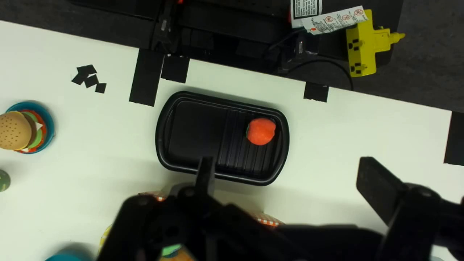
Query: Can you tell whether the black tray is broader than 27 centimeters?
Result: no
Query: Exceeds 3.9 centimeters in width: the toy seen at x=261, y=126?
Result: yes
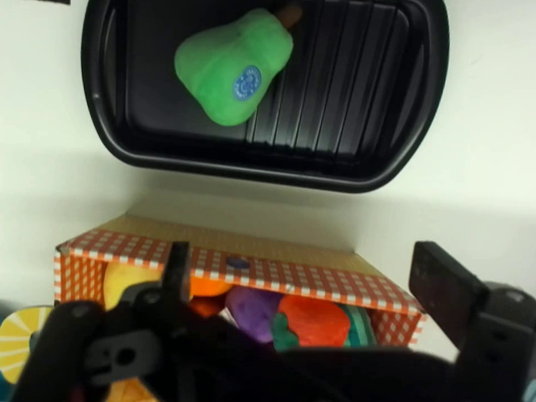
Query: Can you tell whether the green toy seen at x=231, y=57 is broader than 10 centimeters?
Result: no
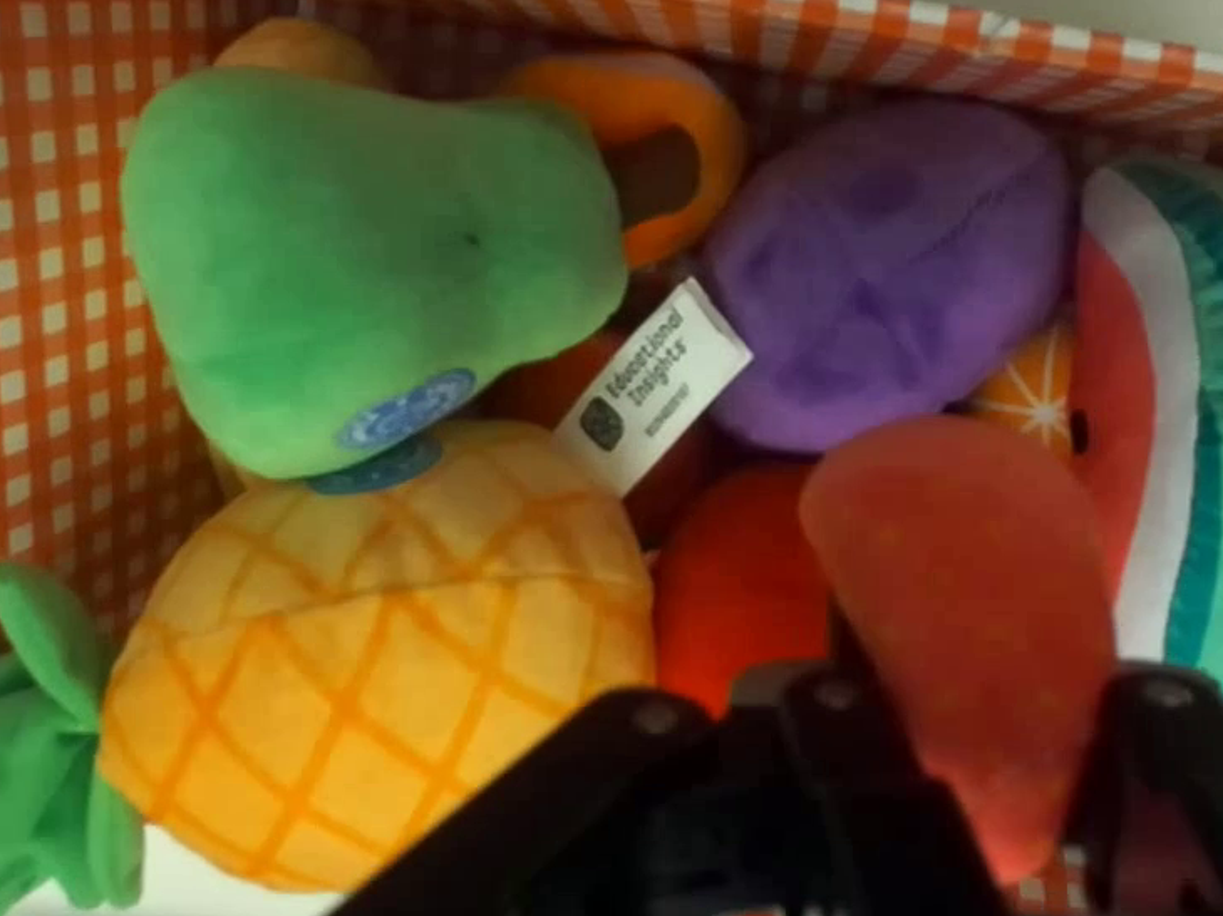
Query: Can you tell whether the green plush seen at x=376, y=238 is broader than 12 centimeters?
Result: no
